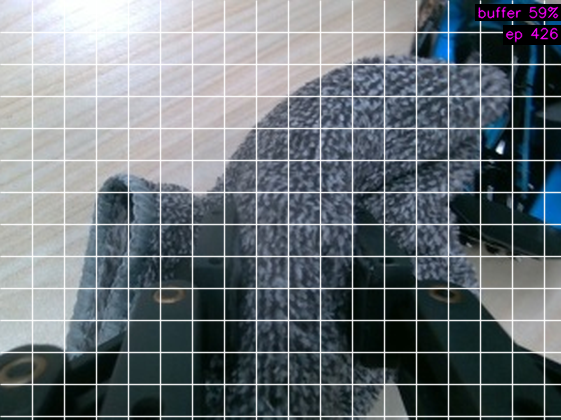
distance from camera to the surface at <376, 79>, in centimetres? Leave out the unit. 8.4
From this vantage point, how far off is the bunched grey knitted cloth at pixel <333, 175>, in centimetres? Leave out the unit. 7.5
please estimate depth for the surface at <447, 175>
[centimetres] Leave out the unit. 9.1
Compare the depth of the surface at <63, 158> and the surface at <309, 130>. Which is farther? surface at <63, 158>
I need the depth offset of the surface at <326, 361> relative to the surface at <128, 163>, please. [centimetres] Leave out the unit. -7.3
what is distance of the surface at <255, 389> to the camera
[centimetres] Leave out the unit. 6.0
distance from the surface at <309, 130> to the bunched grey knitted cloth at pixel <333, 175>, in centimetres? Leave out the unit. 1.1
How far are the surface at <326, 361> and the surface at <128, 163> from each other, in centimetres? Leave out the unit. 10.5
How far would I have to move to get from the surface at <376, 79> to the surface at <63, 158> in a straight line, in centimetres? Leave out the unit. 11.0
